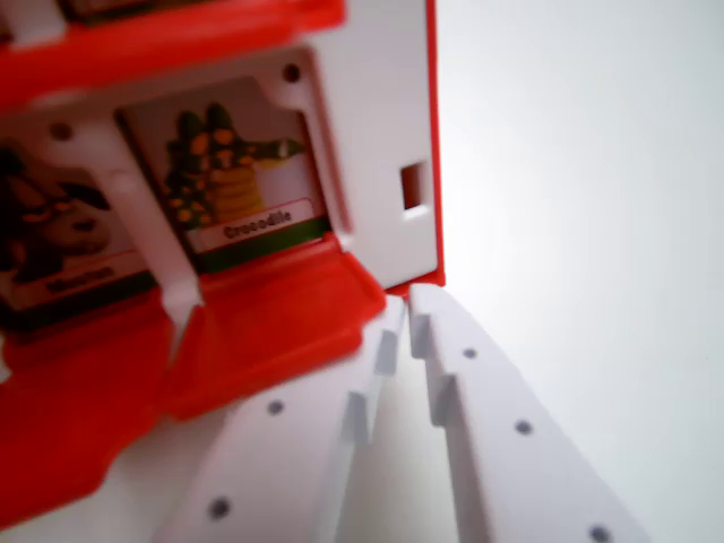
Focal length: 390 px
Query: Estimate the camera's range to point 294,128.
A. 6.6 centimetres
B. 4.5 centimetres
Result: A. 6.6 centimetres
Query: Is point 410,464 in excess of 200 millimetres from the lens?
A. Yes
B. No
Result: B. No
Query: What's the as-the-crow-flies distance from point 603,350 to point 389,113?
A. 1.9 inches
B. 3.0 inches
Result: B. 3.0 inches
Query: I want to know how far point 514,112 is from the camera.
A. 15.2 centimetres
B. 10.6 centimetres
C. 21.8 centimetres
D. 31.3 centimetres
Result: B. 10.6 centimetres
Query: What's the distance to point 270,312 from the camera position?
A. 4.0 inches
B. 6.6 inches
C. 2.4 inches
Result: C. 2.4 inches
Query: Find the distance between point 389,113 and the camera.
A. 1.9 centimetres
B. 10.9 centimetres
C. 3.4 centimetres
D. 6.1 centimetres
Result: D. 6.1 centimetres
